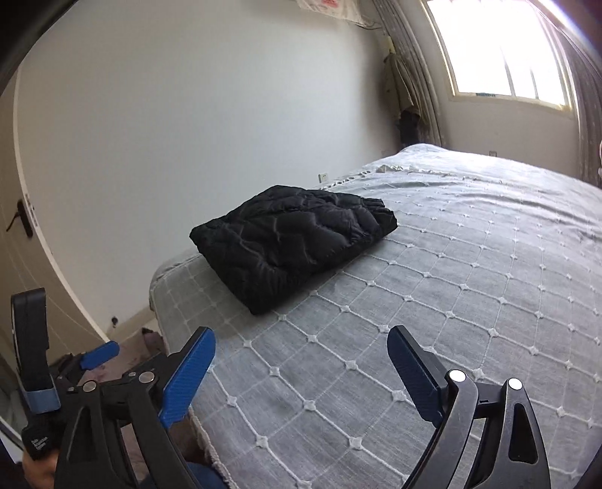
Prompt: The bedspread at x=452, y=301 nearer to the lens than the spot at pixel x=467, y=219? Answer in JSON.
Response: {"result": true}

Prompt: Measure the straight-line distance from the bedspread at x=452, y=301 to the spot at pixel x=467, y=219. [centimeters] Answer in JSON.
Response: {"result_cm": 28.3}

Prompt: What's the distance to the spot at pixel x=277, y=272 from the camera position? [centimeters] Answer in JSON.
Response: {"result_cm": 36.2}

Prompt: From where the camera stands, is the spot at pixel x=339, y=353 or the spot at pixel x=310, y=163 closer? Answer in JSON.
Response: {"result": "spot at pixel x=339, y=353"}

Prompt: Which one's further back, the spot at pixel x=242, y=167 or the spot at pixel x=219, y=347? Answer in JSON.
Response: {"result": "spot at pixel x=242, y=167"}

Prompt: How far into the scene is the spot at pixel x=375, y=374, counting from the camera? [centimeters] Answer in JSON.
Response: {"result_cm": 22.9}

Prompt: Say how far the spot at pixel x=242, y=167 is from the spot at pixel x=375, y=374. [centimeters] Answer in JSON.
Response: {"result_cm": 129.7}

